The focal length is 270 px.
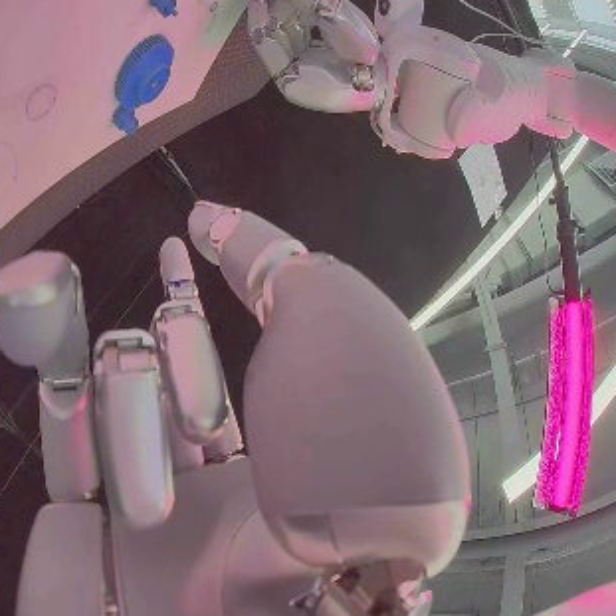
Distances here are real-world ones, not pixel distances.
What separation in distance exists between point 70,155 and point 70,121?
0.039 meters

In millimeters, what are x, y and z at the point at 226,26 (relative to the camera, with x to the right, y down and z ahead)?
(-80, -266, 238)

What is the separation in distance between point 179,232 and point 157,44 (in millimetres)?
752

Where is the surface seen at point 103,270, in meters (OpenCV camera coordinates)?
(-0.595, -0.090, 0.634)

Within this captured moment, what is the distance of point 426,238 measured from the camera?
965 mm

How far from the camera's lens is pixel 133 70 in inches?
5.82

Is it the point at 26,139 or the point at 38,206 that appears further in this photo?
the point at 38,206

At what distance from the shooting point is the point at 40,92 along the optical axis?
8.6cm

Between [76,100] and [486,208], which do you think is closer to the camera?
[76,100]

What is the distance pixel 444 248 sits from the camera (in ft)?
3.253

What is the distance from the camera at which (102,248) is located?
2.069ft

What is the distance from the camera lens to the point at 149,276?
74.5 cm

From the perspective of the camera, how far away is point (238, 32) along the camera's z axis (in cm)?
27.6

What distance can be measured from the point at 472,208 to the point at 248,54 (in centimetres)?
98.8

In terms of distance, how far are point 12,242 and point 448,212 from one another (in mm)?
1173

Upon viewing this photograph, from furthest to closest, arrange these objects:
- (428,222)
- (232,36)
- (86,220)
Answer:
(428,222) → (86,220) → (232,36)

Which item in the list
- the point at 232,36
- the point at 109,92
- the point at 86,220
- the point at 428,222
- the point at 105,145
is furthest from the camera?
the point at 428,222

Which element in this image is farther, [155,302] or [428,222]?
[428,222]

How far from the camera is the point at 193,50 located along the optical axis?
0.723 ft

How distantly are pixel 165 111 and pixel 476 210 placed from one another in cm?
113.5

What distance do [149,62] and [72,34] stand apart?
0.269 feet

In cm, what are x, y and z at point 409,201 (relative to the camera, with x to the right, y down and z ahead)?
(36.6, -29.6, 90.8)

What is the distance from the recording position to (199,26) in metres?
0.195
